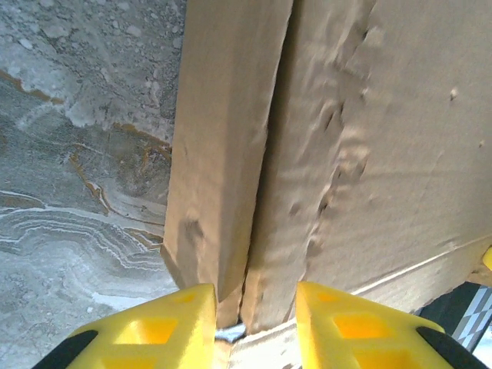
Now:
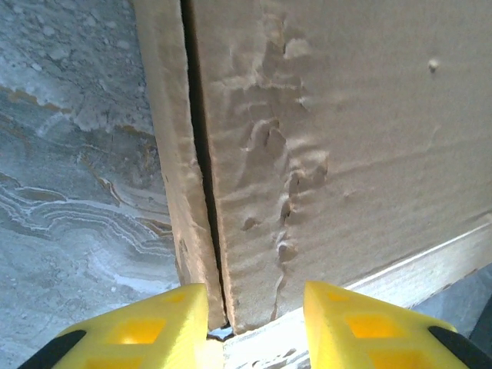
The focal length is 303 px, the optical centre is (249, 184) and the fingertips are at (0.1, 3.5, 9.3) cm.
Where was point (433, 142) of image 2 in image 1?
[436, 165]
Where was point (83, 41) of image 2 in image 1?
[88, 20]
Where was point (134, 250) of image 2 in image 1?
[119, 264]
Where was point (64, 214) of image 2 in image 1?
[40, 224]
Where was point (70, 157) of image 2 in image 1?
[56, 156]
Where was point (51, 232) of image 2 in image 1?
[22, 245]
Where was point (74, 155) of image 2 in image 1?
[61, 154]
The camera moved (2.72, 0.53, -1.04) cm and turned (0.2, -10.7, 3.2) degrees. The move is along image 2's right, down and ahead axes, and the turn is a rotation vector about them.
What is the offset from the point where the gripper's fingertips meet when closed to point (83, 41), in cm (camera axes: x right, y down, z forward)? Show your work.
Same point in image 1: (88, 20)
Lens distortion: small
Corrected for the turn = (88, 20) rotated by (-0.2, 10.7, -3.2) degrees = (147, 41)
Disparity in x = 147 − 83 = 64 px
Pixels from centre = 147 − 249 = -102 px
Depth = (focal length × move right − pixels from centre × move ahead) / disparity = (303 × 2.72 − (-102) × (-1.04)) / 64 = (824.16 − 106.08) / 64 = 718.08 / 64 = 11.2 cm
Right of the camera = (x − centre x) × depth / focal length = (83 − 249) × 11.2 / 303 = -6.1 cm
Down from the camera = (y − centre y) × depth / focal length = (41 − 184) × 11.2 / 303 = -5.3 cm
Offset = (right, down, depth) − fingertips = (-6.1, -5.3, 11.2) − (0.1, 3.5, 9.3) = (-6.2, -8.8, 1.9) cm
If I closed now, would that point be between the fingertips? no
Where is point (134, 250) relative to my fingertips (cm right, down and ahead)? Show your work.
Same point in image 1: (119, 264)
Lens distortion: small
Corrected for the turn = (119, 264) rotated by (-0.2, 10.7, -3.2) degrees = (186, 266)
Disparity in x = 186 − 134 = 52 px
Pixels from centre = 186 − 249 = -63 px
Depth = (focal length × move right − pixels from centre × move ahead) / disparity = (303 × 2.72 − (-63) × (-1.04)) / 52 = (824.16 − 65.52) / 52 = 758.64 / 52 = 14.6 cm
Right of the camera = (x − centre x) × depth / focal length = (134 − 249) × 14.6 / 303 = -5.5 cm
Down from the camera = (y − centre y) × depth / focal length = (250 − 184) × 14.6 / 303 = 3.2 cm
Offset = (right, down, depth) − fingertips = (-5.5, 3.2, 14.6) − (0.1, 3.5, 9.3) = (-5.6, -0.3, 5.3) cm
If I closed now, would that point be between the fingertips? no
